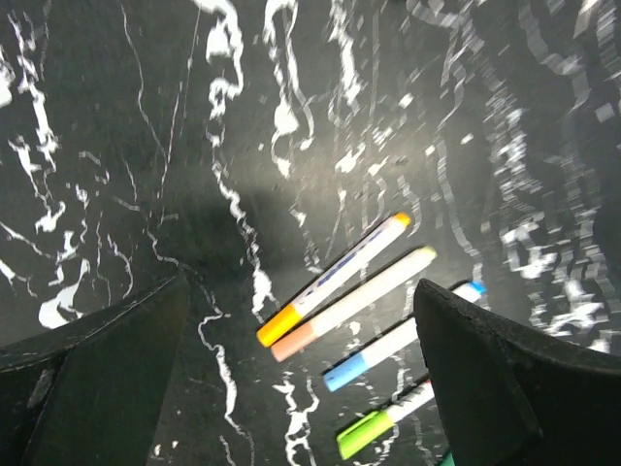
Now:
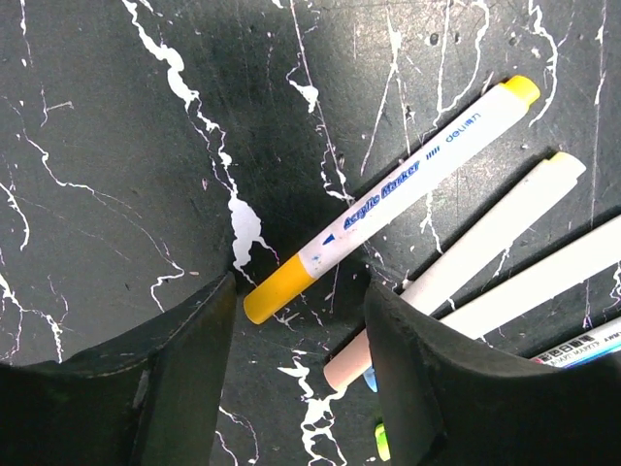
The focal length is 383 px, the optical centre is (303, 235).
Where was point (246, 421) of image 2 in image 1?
[248, 433]
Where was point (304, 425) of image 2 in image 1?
[288, 436]
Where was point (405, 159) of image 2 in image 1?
[348, 251]
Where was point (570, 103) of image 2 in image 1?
[427, 224]
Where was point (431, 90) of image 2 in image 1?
[360, 218]
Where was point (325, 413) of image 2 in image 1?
[303, 424]
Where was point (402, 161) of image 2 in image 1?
[347, 252]
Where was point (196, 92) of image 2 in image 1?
[244, 214]
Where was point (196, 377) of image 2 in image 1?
on the gripper
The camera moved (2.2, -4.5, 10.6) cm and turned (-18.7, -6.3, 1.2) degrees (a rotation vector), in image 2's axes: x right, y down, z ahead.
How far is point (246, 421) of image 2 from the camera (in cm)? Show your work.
In image 1: (248, 433)
Lens distortion: small
Without the rotation = (248, 433) rotated by (18.7, 6.3, -1.2) degrees = (297, 293)
Shift in y = 293 - 421 = -128 px
Pixels from centre = 293 - 235 = 58 px
Depth = (focal length * move down - pixels from centre * move ahead) / shift = (383 * (-4.5) - 58 * 10.6) / (-128) = (-1723.5 - 614.8) / (-128) = -2338.3 / (-128) = 18.3 cm
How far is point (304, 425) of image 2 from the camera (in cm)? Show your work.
In image 1: (288, 436)
Lens distortion: small
Without the rotation = (288, 436) rotated by (18.7, 6.3, -1.2) degrees = (332, 296)
Shift in y = 296 - 425 = -129 px
Pixels from centre = 296 - 235 = 61 px
Depth = (focal length * move down - pixels from centre * move ahead) / shift = (383 * (-4.5) - 61 * 10.6) / (-129) = (-1723.5 - 646.6) / (-129) = -2370.1 / (-129) = 18.4 cm
